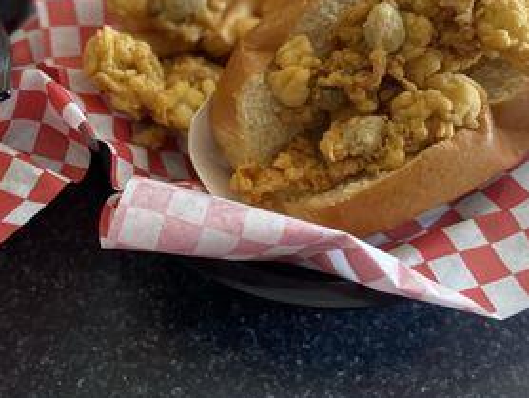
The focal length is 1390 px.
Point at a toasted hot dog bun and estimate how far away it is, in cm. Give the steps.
Location: (417, 174)
Endpoints: (223, 75), (524, 155)
Size in the image = sqrt((524 - 223)^2 + (155 - 75)^2) = 311 px
True size ≈ 11.9 cm
Depth = focal length * true size / size in the image = 1390 * 11.9 / 311 = 53.2 cm
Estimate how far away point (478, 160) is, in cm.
51.9
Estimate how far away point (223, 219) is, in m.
0.489
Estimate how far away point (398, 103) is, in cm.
51.0
